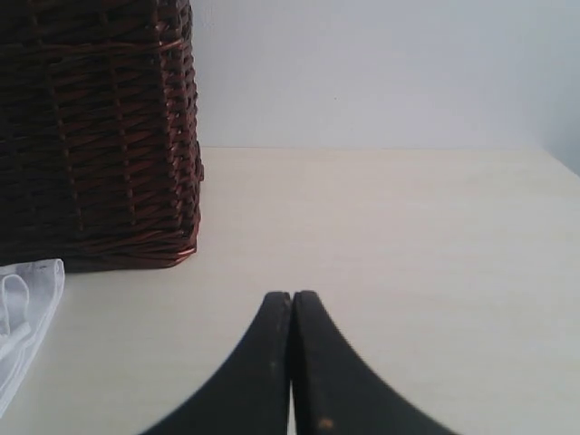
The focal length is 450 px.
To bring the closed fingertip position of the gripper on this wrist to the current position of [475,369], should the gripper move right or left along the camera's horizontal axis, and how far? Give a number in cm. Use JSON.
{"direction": "right", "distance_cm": 13.8}

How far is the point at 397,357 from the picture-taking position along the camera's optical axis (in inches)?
13.52

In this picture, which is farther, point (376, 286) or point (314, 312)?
point (376, 286)

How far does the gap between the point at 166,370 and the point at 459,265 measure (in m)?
0.290

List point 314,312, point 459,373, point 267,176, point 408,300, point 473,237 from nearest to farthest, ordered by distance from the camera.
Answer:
point 314,312
point 459,373
point 408,300
point 473,237
point 267,176

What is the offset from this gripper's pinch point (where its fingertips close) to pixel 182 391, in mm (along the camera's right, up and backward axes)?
(-74, -97, -190)

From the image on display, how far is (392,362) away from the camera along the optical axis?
33.9cm

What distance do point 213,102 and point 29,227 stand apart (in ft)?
1.093

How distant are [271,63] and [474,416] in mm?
492

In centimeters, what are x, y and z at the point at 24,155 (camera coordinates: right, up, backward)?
(-20.8, 3.6, -35.6)

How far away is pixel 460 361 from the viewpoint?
13.52 inches

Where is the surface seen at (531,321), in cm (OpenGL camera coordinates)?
(20.6, -10.2, -38.3)

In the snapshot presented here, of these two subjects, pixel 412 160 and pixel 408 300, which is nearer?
pixel 408 300

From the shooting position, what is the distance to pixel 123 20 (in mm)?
317

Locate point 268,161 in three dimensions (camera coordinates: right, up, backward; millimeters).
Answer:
(-28, 56, -638)

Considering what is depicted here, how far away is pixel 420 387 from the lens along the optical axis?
1.053 feet

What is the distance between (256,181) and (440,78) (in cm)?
30.6

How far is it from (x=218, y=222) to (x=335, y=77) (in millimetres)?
286

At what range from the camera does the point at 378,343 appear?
0.355 meters

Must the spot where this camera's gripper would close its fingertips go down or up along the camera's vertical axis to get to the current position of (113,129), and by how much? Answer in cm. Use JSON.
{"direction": "up", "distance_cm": 9.0}

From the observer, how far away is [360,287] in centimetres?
41.3

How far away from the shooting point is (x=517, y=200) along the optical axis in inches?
22.30

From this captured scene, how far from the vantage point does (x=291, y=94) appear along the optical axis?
654 mm

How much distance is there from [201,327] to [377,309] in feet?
0.491

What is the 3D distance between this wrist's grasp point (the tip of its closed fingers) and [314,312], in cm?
1.9

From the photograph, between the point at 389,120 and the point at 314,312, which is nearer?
the point at 314,312

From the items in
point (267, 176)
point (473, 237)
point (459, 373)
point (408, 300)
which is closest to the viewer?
point (459, 373)
